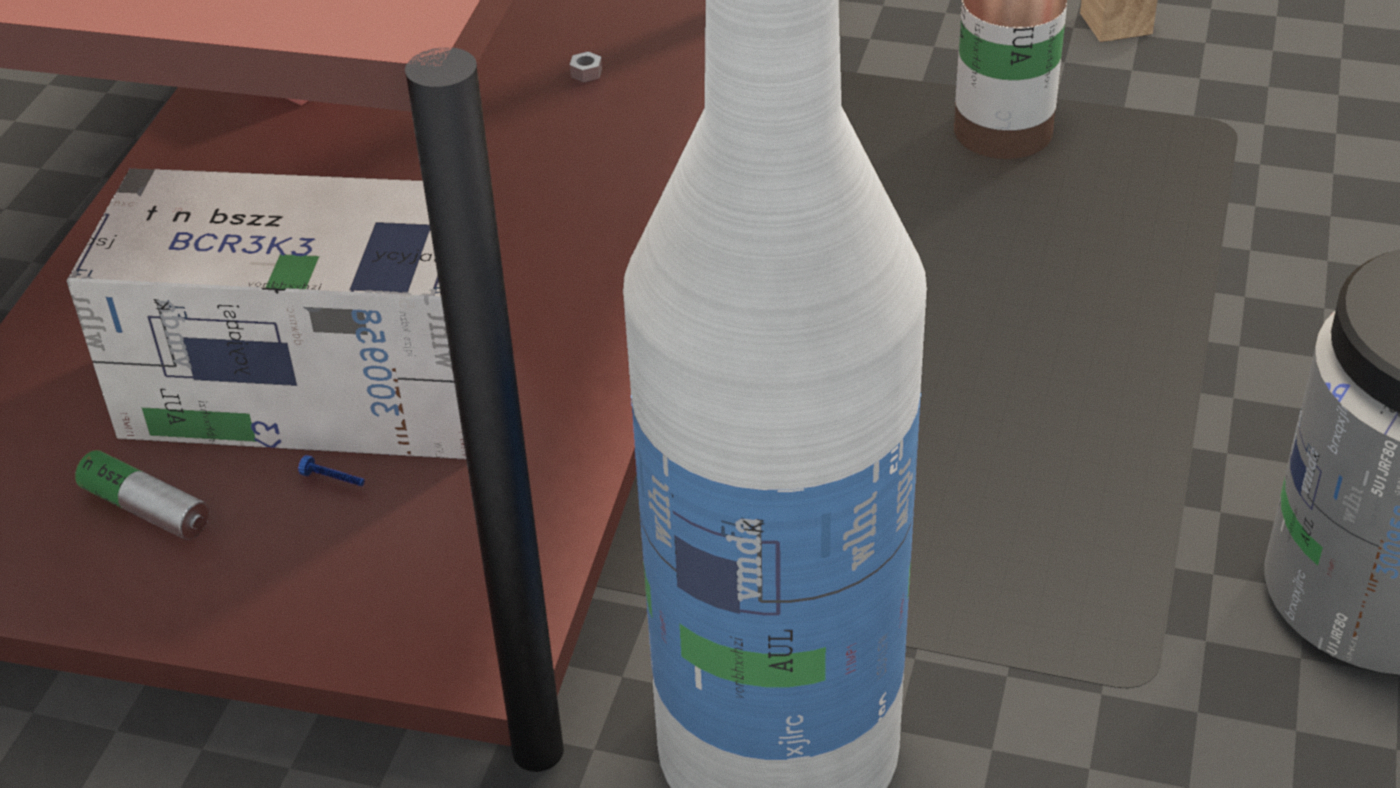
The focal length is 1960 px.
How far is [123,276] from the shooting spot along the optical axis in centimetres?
66.1

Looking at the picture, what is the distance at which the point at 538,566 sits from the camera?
0.559 meters

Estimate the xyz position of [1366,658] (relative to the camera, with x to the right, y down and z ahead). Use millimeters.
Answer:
(211, 84, 622)

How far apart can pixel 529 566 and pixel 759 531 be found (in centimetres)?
8.3

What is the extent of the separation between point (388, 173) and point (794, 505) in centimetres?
38.8

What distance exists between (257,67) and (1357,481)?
0.339 metres

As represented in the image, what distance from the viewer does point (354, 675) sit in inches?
24.68

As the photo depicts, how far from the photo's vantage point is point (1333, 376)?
58.2 cm

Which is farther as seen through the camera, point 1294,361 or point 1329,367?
point 1294,361

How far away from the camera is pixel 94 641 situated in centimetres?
64.1

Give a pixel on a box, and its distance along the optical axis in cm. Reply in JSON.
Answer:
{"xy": [269, 314], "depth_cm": 66.2}

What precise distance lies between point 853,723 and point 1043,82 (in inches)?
14.07

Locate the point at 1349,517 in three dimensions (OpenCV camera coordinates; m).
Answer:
(0.196, 0.037, 0.593)

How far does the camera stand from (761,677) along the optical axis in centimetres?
54.0

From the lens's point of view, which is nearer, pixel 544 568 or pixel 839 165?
pixel 839 165

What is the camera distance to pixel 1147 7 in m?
0.901

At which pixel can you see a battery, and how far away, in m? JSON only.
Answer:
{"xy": [142, 494], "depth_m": 0.672}

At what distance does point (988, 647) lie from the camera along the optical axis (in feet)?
2.113

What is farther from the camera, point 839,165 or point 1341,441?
point 1341,441
